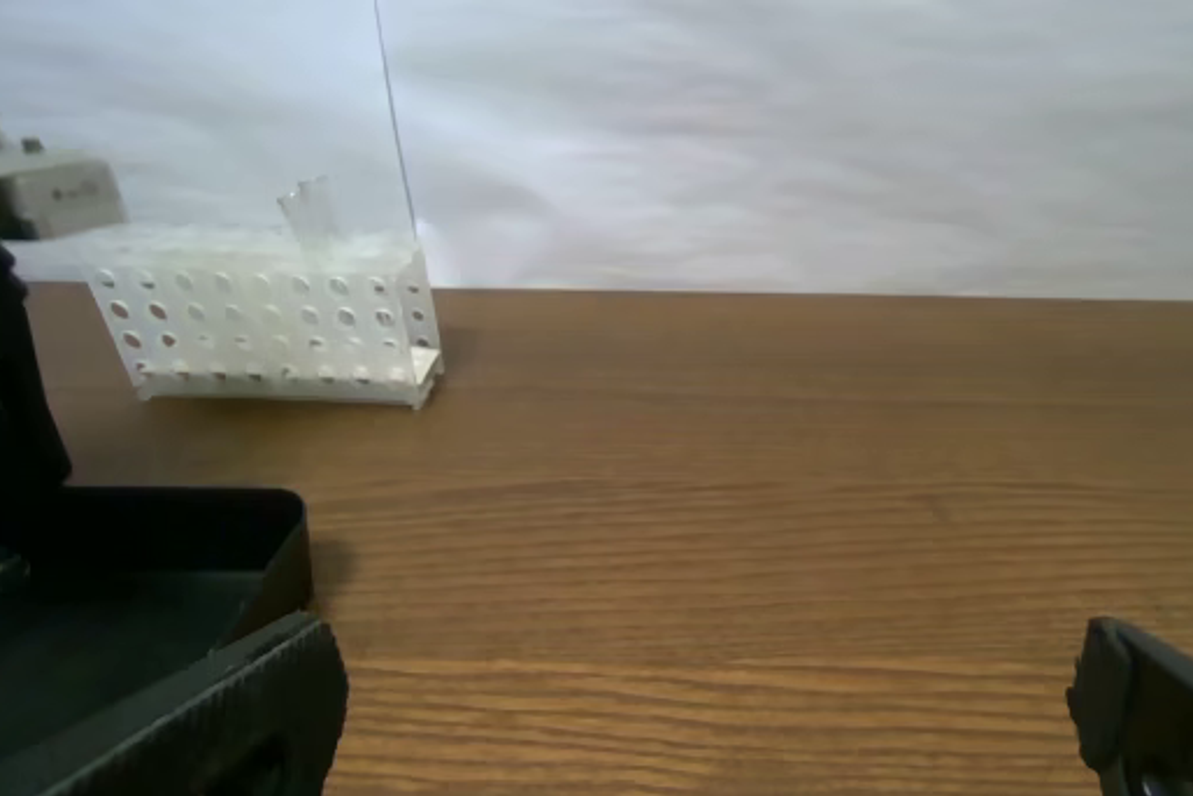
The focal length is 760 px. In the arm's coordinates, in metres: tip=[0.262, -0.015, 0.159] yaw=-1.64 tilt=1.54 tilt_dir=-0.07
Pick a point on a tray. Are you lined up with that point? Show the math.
Tray: pixel (126, 580)
Spot straight below the gripper: below the image
Error right in the image ≈ -0.259 m
Error up in the image ≈ 0.182 m
Image right, in the arm's axes = (cos(yaw), sin(yaw)) = (cos(-1.64), sin(-1.64)) = (-0.069, -0.998)
Image up, in the arm's axes = (-sin(yaw), cos(yaw)) = (0.998, -0.069)
Move = error right × image right + error up × image up = -0.259 × (-0.069, -0.998) + 0.182 × (0.998, -0.069) = (0.200, 0.246) m
New position = tip + move = (0.262, -0.015) + (0.200, 0.246) = (0.462, 0.231) m
Length of the move = √(0.200² + 0.246²) = 0.317 m
Lined up (within 0.02 m)? 0.317 ≥ 0.02, so no
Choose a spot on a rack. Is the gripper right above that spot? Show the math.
Rack: pixel (270, 327)
Spot straight below the gripper: below the image
Error right in the image ≈ -0.259 m
Error up in the image ≈ 0.339 m
Image right, in the arm's axes = (cos(yaw), sin(yaw)) = (cos(-1.64), sin(-1.64)) = (-0.069, -0.998)
Image up, in the arm's axes = (-sin(yaw), cos(yaw)) = (0.998, -0.069)
Move = error right × image right + error up × image up = -0.259 × (-0.069, -0.998) + 0.339 × (0.998, -0.069) = (0.356, 0.235) m
New position = tip + move = (0.262, -0.015) + (0.356, 0.235) = (0.618, 0.220) m
Length of the move = √(0.356² + 0.235²) = 0.427 m
Lined up (within 0.02 m)? 0.427 ≥ 0.02, so no
